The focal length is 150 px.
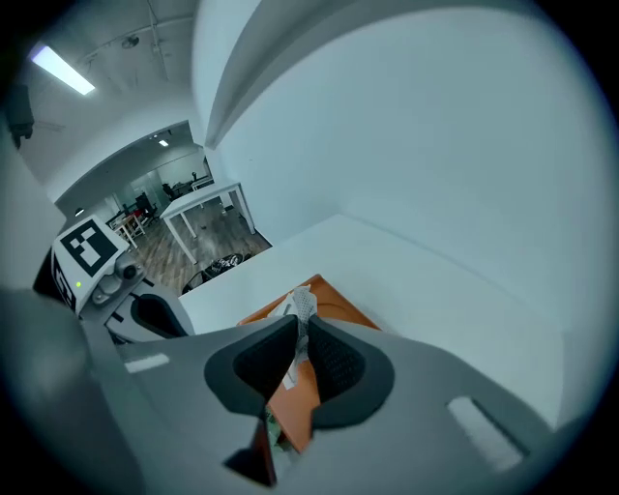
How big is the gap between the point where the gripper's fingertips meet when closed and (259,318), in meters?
0.09

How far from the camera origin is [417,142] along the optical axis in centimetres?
23.7

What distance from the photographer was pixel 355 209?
478 millimetres

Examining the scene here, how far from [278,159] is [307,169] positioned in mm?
262

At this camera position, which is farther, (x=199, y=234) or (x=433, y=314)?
(x=199, y=234)

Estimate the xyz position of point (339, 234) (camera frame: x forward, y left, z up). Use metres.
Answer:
(0.425, -0.098, 0.031)

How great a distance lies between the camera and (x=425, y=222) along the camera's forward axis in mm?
308

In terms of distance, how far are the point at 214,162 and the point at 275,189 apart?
2859 millimetres

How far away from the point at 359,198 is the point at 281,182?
0.53 m

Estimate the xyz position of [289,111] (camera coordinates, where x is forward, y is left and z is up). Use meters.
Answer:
(0.479, 0.071, 0.554)

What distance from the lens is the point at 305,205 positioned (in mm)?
721

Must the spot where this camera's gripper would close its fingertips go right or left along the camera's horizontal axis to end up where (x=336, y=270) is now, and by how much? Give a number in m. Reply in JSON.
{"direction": "right", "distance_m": 0.072}

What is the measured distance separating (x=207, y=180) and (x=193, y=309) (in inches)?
187.30

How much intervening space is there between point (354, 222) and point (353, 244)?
11.3 centimetres

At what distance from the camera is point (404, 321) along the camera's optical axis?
205 millimetres

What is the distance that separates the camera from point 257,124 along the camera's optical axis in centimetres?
71.7

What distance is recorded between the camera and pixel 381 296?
0.826 ft

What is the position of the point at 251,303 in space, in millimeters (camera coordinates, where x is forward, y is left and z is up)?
(280, 114, -120)

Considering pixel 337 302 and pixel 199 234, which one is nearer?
pixel 337 302

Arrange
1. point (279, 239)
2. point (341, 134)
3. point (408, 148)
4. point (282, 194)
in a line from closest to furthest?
1. point (408, 148)
2. point (341, 134)
3. point (282, 194)
4. point (279, 239)

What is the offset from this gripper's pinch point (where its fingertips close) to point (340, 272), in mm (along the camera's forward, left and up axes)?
(208, -82, -7)

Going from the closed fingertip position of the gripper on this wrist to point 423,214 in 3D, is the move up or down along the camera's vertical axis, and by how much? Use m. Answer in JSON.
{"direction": "up", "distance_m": 0.130}

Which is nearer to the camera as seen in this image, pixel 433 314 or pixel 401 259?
pixel 433 314

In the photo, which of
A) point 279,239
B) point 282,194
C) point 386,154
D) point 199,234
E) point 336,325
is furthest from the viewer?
point 199,234

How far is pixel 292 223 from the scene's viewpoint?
3.093 feet

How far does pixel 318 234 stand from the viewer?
440mm

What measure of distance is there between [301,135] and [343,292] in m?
0.59
